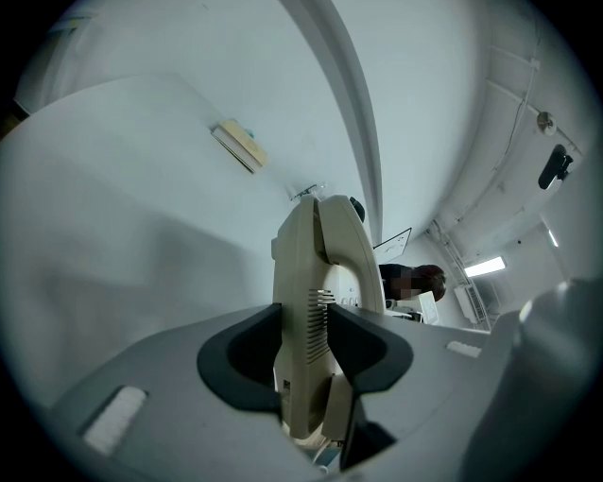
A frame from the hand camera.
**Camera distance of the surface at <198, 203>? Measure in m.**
0.245 metres.

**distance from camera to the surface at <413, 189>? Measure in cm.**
150.4 centimetres.

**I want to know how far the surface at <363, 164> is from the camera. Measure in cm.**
114.9 centimetres.

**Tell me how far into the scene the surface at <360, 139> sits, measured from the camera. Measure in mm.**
937 millimetres.

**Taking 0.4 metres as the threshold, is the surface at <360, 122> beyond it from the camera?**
Yes.

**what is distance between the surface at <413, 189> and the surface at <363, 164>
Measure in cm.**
95.6 centimetres.

